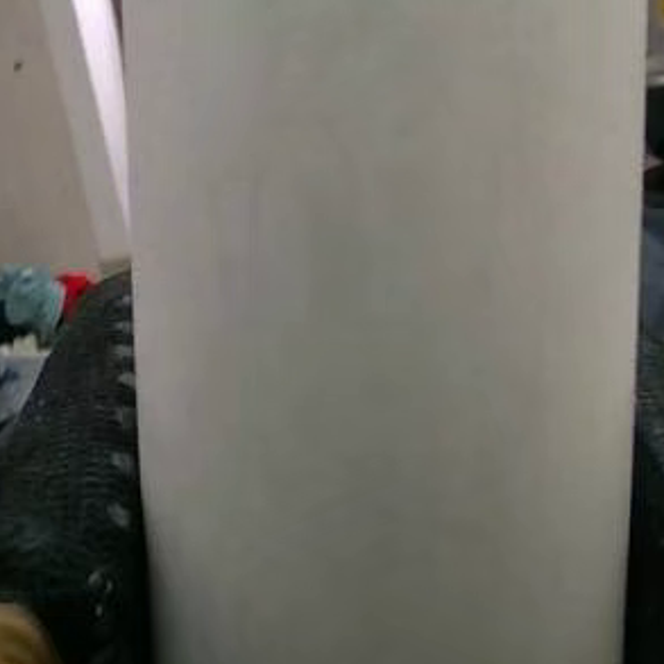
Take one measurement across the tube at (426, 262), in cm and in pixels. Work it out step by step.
Physical size ≈ 3.3 cm
Endpoints: (132, 262), (637, 262)
Size in the image = 637 - 132 = 505 px
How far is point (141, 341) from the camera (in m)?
0.062
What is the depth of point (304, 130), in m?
0.054
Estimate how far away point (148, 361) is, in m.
0.061
